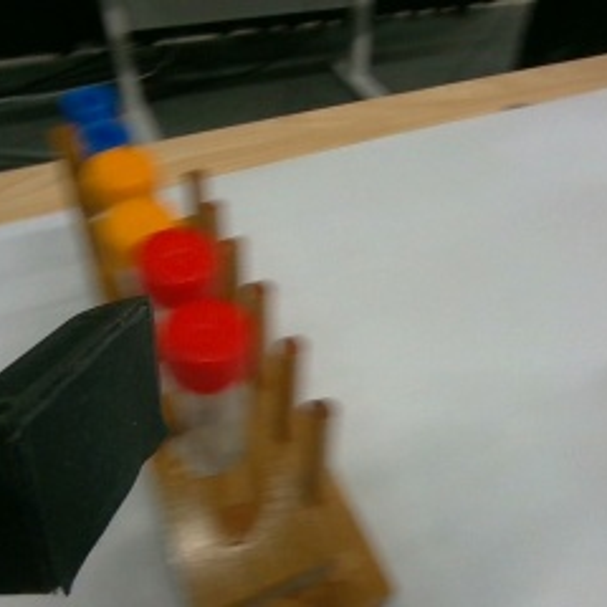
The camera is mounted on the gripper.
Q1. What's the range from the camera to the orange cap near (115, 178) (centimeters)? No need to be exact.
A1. Roughly 17 centimeters.

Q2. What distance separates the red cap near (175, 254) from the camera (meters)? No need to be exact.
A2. Roughly 0.14 meters.

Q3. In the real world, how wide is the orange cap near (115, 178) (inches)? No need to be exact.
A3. Roughly 1 inch.

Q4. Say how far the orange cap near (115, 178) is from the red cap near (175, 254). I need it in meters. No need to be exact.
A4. Roughly 0.05 meters.

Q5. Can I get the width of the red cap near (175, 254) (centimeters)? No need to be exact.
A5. Roughly 2 centimeters.

